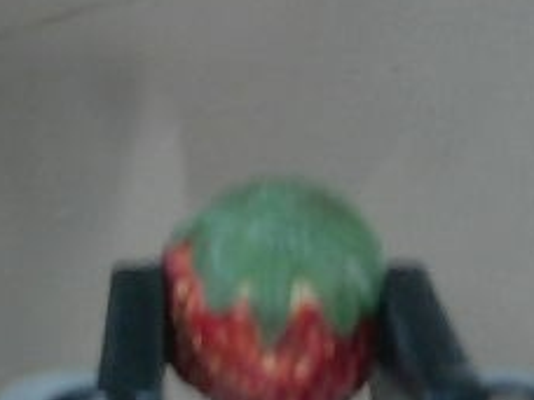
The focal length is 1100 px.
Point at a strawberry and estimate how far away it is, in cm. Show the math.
Position in the image: (272, 300)
Opposite edges: (169, 302), (378, 302)
Apparent size = 378 - 169 = 209 px
Actual size ~ 2.7 cm
Depth = focal length * actual size / apparent size = 1100 * 2.7 / 209 = 14.2 cm
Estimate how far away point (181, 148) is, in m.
0.18
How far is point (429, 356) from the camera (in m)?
0.13
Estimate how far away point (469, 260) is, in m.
0.19
